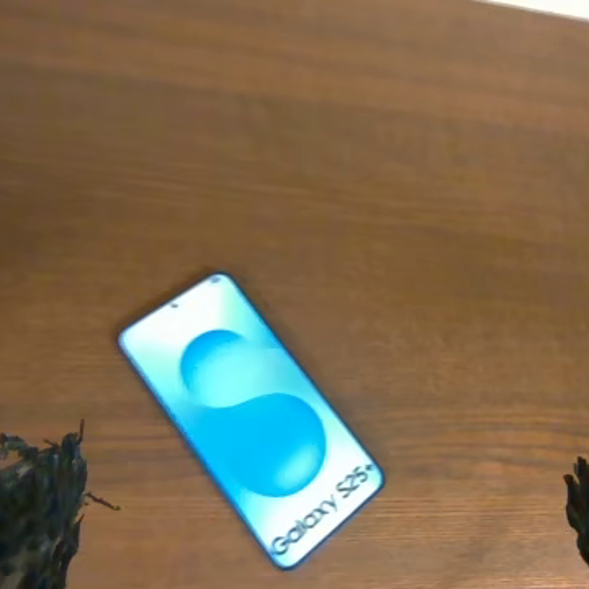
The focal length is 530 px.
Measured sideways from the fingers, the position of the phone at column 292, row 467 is one inch left.
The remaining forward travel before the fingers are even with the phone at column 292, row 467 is six inches.
